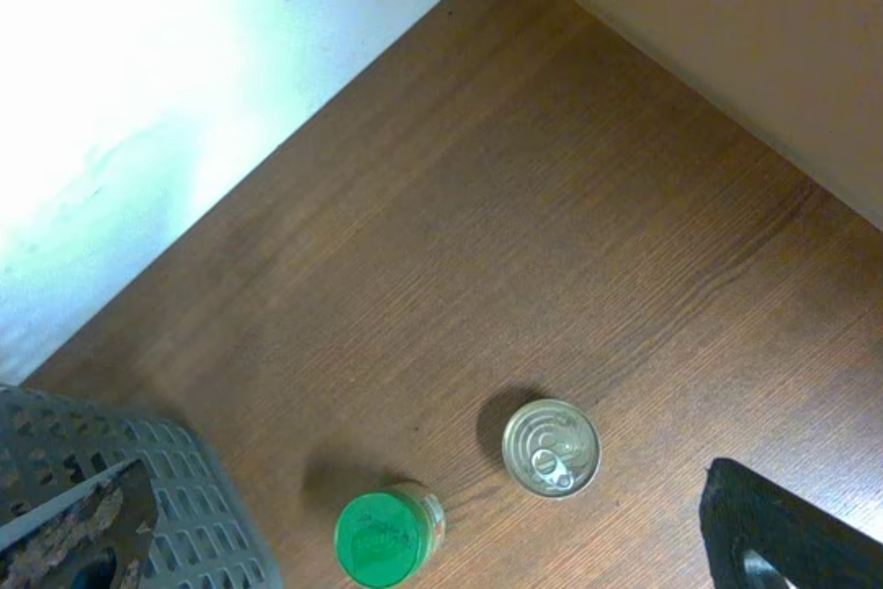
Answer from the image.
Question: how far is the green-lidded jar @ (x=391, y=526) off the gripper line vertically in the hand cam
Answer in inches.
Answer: 9.4 down

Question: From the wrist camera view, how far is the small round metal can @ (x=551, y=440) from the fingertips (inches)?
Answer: 13.6

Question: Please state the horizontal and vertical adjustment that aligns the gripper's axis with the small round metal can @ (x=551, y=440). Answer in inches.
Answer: 3.6 right; 8.2 down

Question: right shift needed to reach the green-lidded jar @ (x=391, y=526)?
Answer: No.

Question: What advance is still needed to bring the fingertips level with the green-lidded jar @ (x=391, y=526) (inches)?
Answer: 8.0

